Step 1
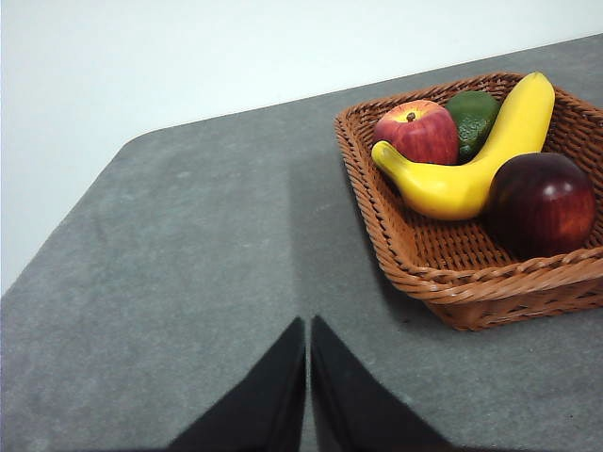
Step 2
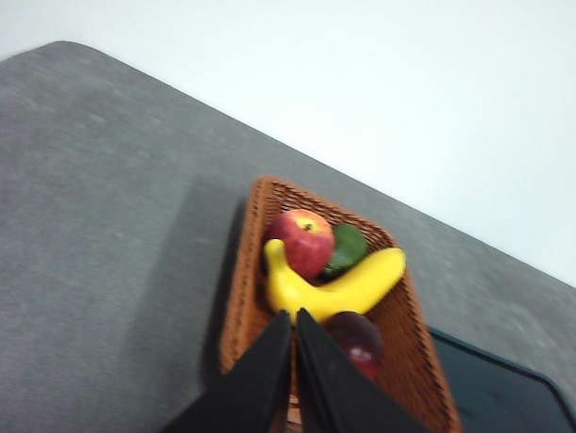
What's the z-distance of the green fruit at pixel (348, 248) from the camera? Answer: 18.1 in
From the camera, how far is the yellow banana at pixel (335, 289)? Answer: 15.7 in
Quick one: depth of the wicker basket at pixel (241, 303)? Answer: 12.2 in
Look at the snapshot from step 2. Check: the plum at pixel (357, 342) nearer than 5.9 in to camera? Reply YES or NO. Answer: NO
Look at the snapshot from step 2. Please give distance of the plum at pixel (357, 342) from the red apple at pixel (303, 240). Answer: 4.2 in
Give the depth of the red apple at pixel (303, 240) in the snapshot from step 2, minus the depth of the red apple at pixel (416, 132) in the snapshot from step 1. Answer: 2.6 in
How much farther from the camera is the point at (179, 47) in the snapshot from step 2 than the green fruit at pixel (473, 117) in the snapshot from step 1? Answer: 12.3 in
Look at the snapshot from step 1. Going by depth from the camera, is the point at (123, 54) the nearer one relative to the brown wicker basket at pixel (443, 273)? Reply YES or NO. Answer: NO
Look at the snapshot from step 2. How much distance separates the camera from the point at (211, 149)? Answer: 24.4 in
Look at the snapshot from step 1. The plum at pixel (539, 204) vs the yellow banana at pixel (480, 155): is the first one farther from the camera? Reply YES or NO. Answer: NO
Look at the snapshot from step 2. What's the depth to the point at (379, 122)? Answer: 29.7 in
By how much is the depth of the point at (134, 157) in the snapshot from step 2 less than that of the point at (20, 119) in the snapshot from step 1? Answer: 7.2 in
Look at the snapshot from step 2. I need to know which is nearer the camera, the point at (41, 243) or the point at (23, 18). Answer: The point at (41, 243)
